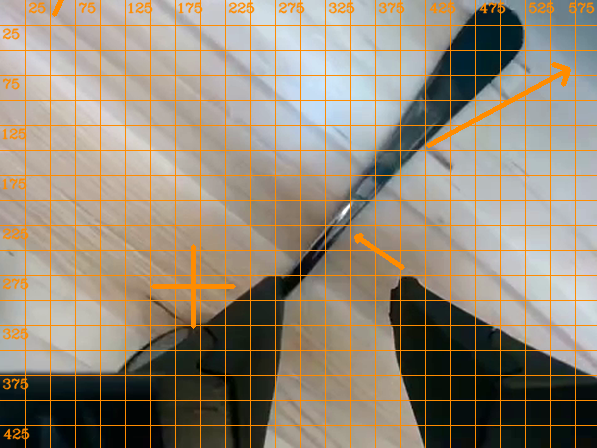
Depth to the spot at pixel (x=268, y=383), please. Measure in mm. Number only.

87

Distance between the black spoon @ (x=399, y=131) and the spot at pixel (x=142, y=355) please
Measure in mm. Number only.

99

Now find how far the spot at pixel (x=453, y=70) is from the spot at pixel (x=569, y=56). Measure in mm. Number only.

36

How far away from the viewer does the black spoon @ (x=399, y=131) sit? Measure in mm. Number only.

117

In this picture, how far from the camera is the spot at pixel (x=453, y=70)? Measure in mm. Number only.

117

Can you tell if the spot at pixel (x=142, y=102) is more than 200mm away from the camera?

no

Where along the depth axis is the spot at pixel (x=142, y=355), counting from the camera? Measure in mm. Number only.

116

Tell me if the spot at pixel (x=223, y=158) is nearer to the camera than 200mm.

yes

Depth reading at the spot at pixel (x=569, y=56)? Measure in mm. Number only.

120

